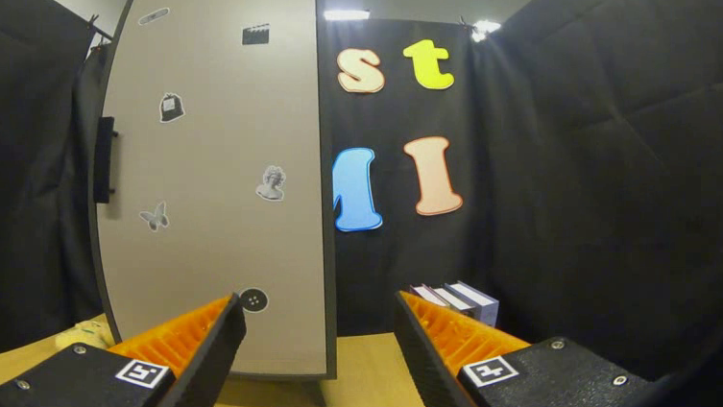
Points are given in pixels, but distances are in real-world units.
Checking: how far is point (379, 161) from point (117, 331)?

Around 101.1 centimetres, point to point.

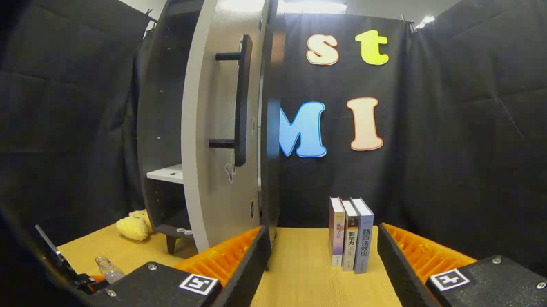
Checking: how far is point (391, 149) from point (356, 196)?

Around 31.6 centimetres, point to point.

